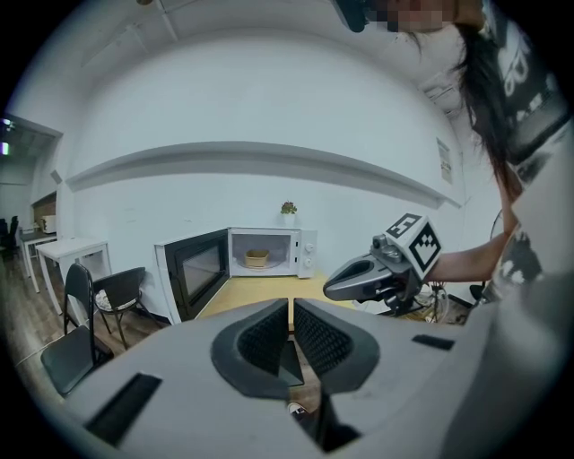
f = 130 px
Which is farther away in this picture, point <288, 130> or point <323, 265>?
Point <323, 265>.
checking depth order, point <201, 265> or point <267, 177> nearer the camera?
Point <201, 265>.
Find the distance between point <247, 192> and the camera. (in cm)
89.5 centimeters.
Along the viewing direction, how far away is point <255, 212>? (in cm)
91.6 centimeters.
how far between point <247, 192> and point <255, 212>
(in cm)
15.2 centimeters.
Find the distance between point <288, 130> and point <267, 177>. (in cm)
34.1 centimeters.
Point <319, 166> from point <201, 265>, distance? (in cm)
96.5 centimeters.
